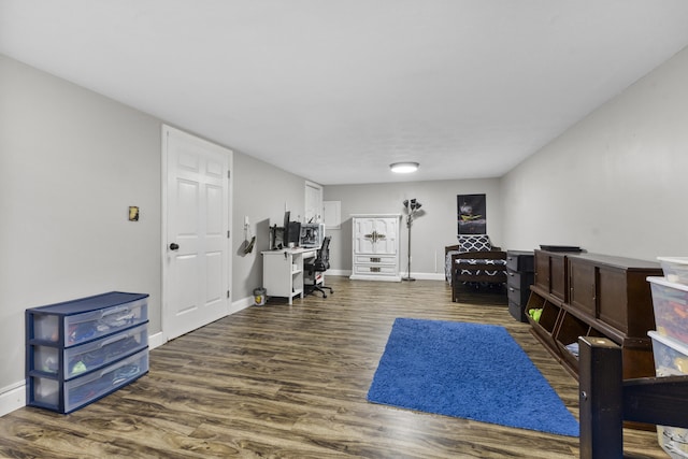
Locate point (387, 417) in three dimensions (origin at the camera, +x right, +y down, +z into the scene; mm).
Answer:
(268, 1160, 1883)

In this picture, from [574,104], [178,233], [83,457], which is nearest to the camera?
[83,457]

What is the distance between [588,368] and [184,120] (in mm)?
3632

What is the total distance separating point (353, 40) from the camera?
6.03ft

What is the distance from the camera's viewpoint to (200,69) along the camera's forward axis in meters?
2.18

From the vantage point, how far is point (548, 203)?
160 inches

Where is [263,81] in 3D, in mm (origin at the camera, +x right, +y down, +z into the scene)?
(-617, -1143, 2354)

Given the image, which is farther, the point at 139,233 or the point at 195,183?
the point at 195,183

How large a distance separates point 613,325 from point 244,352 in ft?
9.57

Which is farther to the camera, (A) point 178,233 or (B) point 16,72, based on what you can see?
(A) point 178,233

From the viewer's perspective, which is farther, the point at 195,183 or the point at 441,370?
the point at 195,183

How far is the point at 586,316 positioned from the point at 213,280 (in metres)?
3.84

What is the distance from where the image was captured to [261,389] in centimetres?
221

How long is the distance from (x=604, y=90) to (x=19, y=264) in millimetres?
4542

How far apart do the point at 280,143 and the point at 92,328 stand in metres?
2.77

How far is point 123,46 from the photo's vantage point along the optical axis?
1908 millimetres

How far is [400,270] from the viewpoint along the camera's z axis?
7211mm

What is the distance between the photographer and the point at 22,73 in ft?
6.77

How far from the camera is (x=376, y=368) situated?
101 inches

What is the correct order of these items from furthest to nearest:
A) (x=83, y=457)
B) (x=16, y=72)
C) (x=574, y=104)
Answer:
1. (x=574, y=104)
2. (x=16, y=72)
3. (x=83, y=457)

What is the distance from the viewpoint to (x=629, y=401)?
18.3 inches

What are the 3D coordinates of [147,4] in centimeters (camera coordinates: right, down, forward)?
(-99, -114, 155)

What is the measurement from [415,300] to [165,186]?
3.91m
